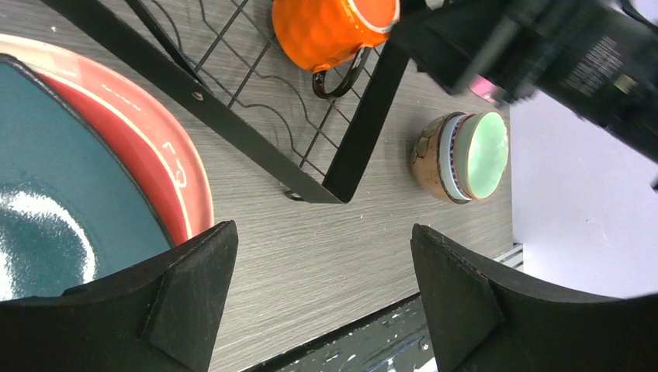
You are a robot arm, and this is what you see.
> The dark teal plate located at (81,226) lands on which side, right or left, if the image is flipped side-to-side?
right
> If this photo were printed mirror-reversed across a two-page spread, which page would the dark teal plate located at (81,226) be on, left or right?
right
